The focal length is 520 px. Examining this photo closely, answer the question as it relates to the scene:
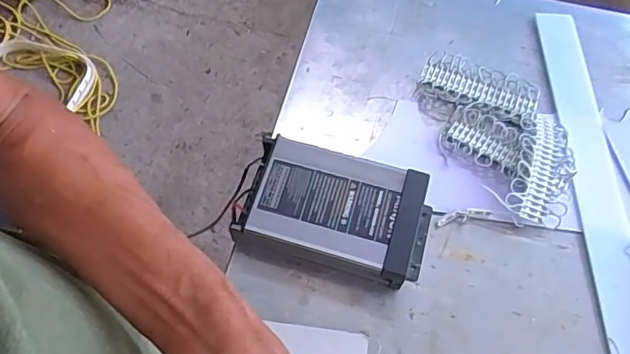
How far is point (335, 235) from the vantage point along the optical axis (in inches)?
19.28

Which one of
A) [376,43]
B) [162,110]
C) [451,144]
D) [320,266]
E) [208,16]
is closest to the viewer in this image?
[320,266]

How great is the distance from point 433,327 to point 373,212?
0.414ft

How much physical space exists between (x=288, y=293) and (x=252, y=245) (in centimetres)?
6.2

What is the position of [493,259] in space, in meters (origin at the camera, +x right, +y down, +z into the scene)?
(0.185, 0.086, 0.535)

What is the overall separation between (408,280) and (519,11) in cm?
41.7

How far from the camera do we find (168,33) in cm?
161.2

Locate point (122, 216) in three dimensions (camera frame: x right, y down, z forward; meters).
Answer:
(-0.119, 0.025, 0.319)

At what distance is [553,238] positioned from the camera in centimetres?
54.5

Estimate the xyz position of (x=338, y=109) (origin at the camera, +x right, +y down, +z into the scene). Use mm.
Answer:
(28, -81, 615)

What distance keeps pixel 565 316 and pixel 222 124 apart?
1.113 metres

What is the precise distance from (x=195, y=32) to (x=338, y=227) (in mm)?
1317

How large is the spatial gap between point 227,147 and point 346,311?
0.993 metres

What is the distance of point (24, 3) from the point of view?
1.566 meters

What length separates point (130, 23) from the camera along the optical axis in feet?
5.312

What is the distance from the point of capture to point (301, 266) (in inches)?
20.79

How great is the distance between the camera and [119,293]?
313 millimetres

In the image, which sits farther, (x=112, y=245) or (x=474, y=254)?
(x=474, y=254)

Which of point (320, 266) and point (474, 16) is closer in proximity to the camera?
point (320, 266)

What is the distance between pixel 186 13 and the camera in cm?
165.0

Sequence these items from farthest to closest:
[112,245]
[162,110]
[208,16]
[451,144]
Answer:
[208,16]
[162,110]
[451,144]
[112,245]

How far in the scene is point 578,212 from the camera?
552 mm
